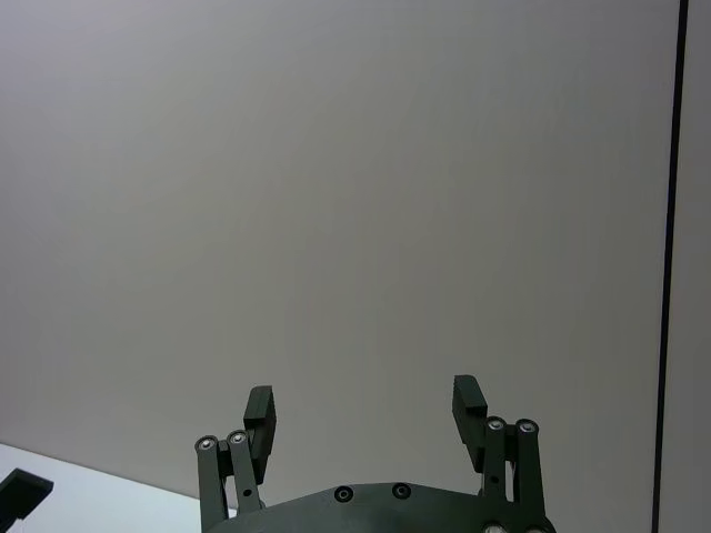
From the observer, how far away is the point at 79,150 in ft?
1.556

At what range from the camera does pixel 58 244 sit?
21.13 inches

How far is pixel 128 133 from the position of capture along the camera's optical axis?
44.0 cm

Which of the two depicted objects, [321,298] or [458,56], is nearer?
[458,56]

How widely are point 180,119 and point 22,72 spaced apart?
0.727 feet

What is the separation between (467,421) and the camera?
14.8 centimetres

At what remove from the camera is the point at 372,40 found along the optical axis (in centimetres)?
31.6

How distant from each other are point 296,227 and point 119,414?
41.2 cm

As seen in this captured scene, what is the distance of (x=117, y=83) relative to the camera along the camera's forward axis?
0.427 m

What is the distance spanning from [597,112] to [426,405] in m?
0.270

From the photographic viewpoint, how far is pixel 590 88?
270 millimetres

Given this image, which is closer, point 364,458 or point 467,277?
point 467,277

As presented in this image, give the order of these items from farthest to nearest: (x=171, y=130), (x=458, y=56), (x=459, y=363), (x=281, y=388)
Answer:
(x=281, y=388)
(x=171, y=130)
(x=459, y=363)
(x=458, y=56)

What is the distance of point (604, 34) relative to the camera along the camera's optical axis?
258mm

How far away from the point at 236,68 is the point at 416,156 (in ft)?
0.569

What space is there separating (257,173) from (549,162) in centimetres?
24.1

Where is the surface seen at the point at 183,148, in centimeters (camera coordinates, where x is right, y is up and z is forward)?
(-16.3, 11.4, 41.7)

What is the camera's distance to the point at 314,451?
470 millimetres

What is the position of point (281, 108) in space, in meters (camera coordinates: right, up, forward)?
(-0.060, 0.132, 0.364)

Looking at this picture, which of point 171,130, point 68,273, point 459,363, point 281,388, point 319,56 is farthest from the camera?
point 68,273

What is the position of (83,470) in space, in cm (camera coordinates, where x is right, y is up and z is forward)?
(-39.2, -29.6, 63.0)

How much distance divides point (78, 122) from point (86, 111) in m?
0.018
